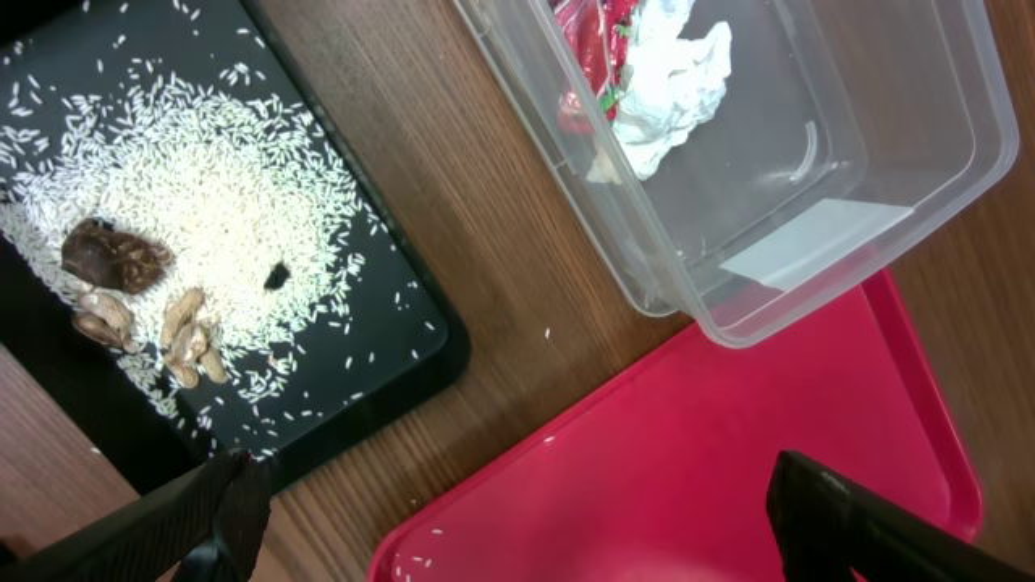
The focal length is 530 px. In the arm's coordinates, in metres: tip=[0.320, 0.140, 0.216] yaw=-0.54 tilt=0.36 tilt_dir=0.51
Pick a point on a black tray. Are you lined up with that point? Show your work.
Black tray: pixel (152, 451)
Where the gripper would land: (446, 295)
Error right in the picture ≈ -0.167 m
Error up in the picture ≈ -0.086 m
Picture right, in the arm's axes = (cos(yaw), sin(yaw)) = (cos(-0.54), sin(-0.54)) = (0.858, -0.514)
Picture up, in the arm's axes = (-sin(yaw), cos(yaw)) = (0.514, 0.858)
Move = error right × picture right + error up × picture up = -0.167 × (0.858, -0.514) + (-0.086) × (0.514, 0.858) = (-0.187, 0.012) m
Goal = tip + move = (0.320, 0.140) + (-0.187, 0.012) = (0.133, 0.152) m
Length of the move = √((-0.187)² + 0.012²) = 0.187 m
Lined up (within 0.02 m)? 0.187 ≥ 0.02, so no
